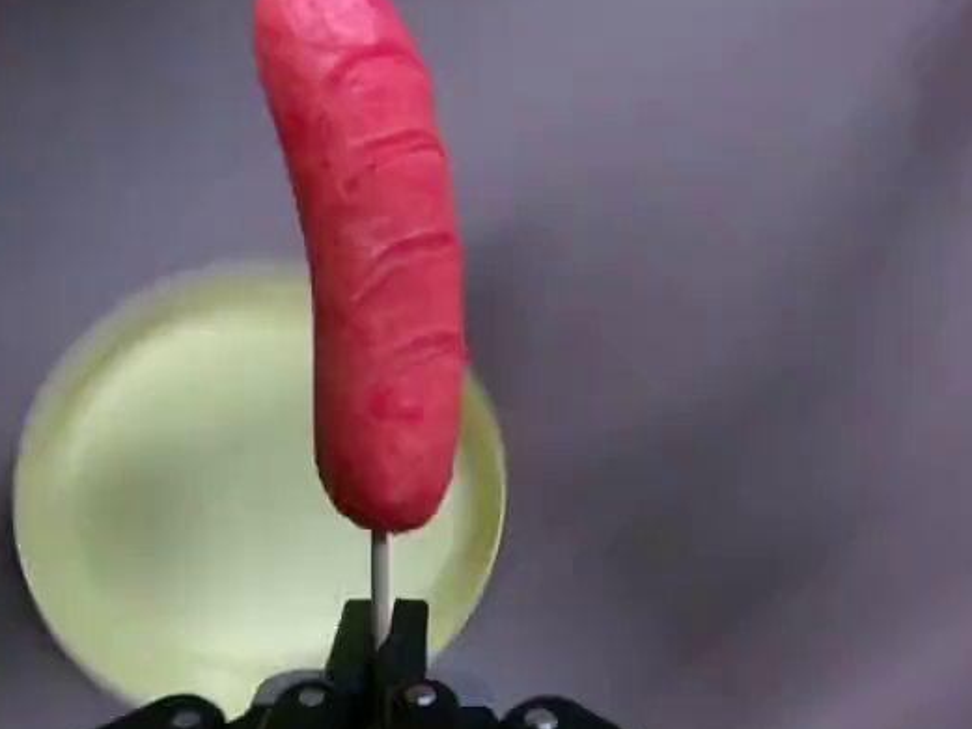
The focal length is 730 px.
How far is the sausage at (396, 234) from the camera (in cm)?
12.1
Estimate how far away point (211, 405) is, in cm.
27.8
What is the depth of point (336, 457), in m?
0.121
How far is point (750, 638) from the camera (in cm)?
36.5
